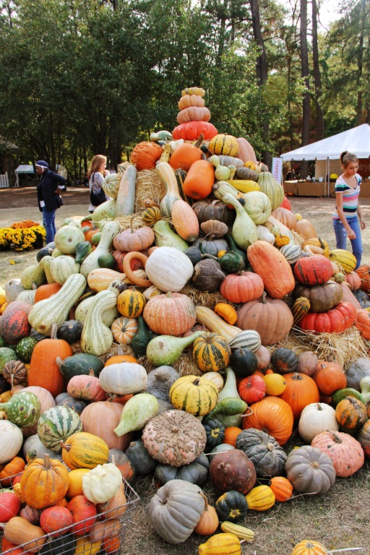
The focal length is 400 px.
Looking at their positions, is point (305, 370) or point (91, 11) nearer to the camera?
point (305, 370)

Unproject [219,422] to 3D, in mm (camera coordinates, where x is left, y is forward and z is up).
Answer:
(-262, 3076, -1104)

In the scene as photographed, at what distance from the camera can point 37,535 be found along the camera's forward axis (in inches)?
80.5

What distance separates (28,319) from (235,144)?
3.29 m

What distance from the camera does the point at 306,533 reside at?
92.8 inches

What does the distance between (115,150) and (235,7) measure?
1064 centimetres

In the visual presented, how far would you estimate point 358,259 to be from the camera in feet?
20.9

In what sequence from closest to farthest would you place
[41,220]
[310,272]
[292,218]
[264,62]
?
[310,272], [292,218], [41,220], [264,62]

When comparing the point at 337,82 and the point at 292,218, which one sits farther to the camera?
the point at 337,82

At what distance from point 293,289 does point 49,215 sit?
6.76 m

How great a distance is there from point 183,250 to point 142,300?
2.63 feet

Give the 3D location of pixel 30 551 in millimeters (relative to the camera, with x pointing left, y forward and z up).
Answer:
(773, 2023, -1375)

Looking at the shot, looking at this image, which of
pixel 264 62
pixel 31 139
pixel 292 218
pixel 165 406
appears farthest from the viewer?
pixel 31 139

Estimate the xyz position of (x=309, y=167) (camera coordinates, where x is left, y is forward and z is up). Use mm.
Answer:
(-12237, 39625, 10818)

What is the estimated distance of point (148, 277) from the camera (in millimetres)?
4051

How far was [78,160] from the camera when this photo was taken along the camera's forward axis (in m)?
46.8

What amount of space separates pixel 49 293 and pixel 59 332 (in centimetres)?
74

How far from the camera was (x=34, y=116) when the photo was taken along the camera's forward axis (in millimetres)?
25125

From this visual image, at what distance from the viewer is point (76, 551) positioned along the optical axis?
2.15 meters

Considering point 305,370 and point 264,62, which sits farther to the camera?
point 264,62

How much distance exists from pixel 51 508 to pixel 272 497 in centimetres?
134

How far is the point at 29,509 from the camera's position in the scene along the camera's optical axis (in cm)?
216

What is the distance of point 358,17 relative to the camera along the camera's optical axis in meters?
24.0
